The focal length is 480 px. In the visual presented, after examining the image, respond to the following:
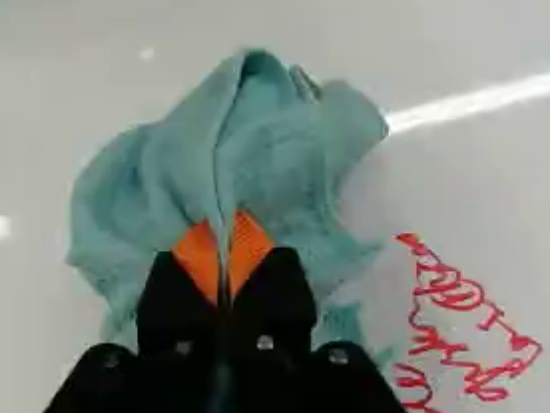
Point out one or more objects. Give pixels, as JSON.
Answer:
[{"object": "green towel", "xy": [234, 136]}]

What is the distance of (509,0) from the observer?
1.184ft

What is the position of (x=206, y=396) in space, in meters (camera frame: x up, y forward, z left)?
(-0.048, 0.128, 0.018)

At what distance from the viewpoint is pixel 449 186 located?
1.030ft

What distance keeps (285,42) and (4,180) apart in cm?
22.7

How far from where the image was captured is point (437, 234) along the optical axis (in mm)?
304

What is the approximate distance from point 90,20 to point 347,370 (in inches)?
13.59

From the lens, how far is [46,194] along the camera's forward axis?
31.2cm

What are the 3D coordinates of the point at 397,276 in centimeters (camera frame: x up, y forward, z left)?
(-4.0, 29.6, -7.0)

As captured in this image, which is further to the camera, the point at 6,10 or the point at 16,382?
the point at 6,10

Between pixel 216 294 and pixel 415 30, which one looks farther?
pixel 415 30

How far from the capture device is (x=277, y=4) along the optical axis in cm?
36.4

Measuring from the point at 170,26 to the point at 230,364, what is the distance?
0.989 ft

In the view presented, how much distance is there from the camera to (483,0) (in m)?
0.361

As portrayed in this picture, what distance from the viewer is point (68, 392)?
116 mm

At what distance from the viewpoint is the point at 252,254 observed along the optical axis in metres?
0.146

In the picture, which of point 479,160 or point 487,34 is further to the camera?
point 487,34
